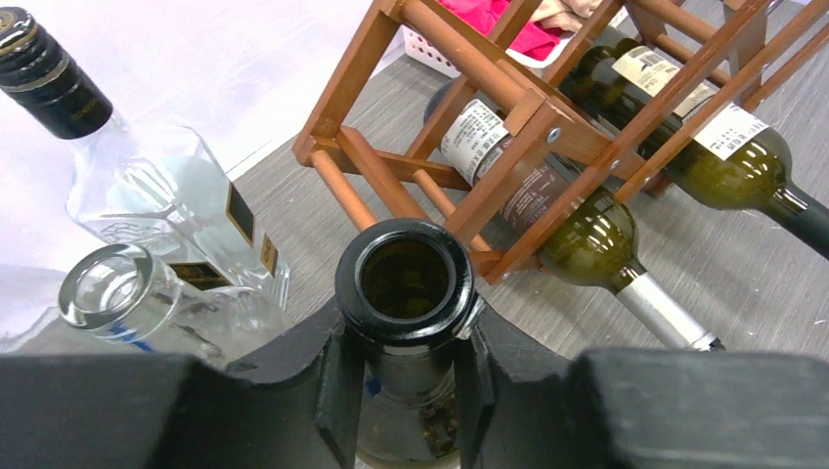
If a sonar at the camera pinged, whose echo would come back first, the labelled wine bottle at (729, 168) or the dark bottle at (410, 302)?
the dark bottle
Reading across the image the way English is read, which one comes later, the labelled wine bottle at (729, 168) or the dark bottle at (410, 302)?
the labelled wine bottle
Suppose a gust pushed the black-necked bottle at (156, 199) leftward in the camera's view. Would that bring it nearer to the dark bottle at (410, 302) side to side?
no
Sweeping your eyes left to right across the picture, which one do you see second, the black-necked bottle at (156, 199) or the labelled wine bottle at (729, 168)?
the labelled wine bottle
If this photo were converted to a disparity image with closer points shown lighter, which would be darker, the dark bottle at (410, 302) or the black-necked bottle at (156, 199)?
the black-necked bottle
